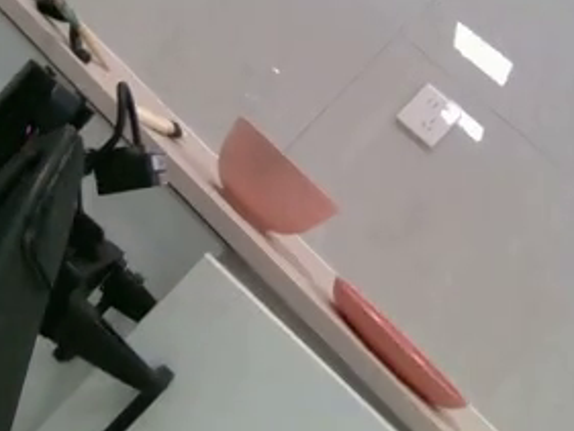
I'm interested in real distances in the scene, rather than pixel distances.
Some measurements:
What's the distance between the spot at pixel 444,174 and the spot at pixel 403,105? Tell me briefly.
Answer:
14.4 centimetres or so.
Depth comparison between the spot at pixel 193,50 and the spot at pixel 88,376: which is farther? Tell me briefly.
Answer:
Looks like the spot at pixel 193,50.
Looking at this photo, is the spot at pixel 97,17 or the spot at pixel 348,305 farther from where the picture was taken? Tell me briefly.
Answer:
The spot at pixel 97,17, I'd say.
How far from the spot at pixel 97,17 is the spot at pixel 348,305? Tell me briefly.
Answer:
Best guess: 97.6 centimetres.
Quick one: depth of the spot at pixel 444,174? Tell me briefly.
Answer:
About 114.5 centimetres.
Camera-to-spot at pixel 370,21 range? Tell me briefly.
Answer:
Around 120.8 centimetres.
Need depth of the spot at pixel 403,105 from the camera. Tell me briefly.
Answer:
117.5 centimetres or so.
Give an estimate of the distance between the spot at pixel 370,21 and the spot at pixel 193,50. Answer in a sentence.
Answer:
I'd say 34.7 centimetres.
